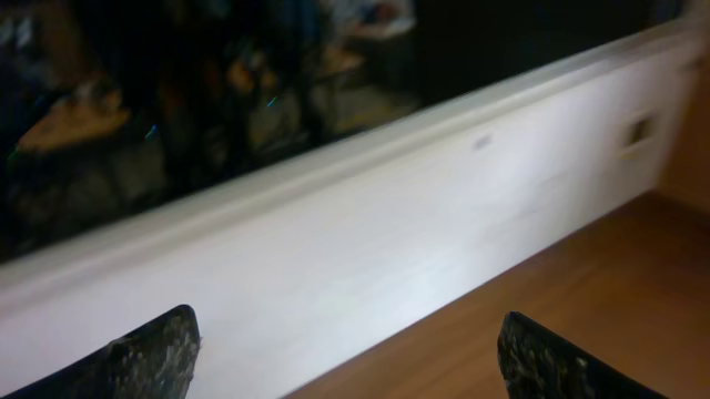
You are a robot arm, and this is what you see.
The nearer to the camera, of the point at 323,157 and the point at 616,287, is the point at 323,157.
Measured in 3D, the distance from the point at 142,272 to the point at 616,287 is 31.7 inches.
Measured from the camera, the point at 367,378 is 24.5 inches away.
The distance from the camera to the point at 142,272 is 16.1 inches.
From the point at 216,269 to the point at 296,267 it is 4.2 inches.
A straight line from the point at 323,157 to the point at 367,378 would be 15.5 inches long.
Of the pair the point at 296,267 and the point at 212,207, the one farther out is the point at 296,267.
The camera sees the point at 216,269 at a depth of 17.7 inches.
